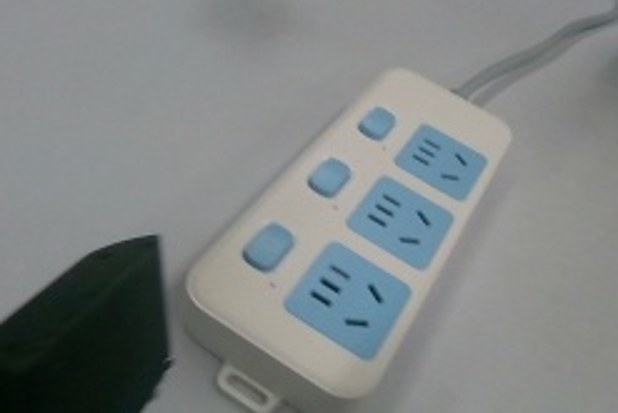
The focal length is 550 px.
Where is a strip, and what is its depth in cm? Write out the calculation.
Location: (354, 246)
Edge pixels: (265, 189), (432, 285)
Apparent span = sqrt((432 - 265)^2 + (285 - 189)^2) = 193 px
Actual span: about 7.2 cm
Distance = focal length * actual span / apparent span = 550 * 7.2 / 193 = 20.5 cm
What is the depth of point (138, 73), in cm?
27.1
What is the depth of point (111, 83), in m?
0.26
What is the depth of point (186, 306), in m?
0.18
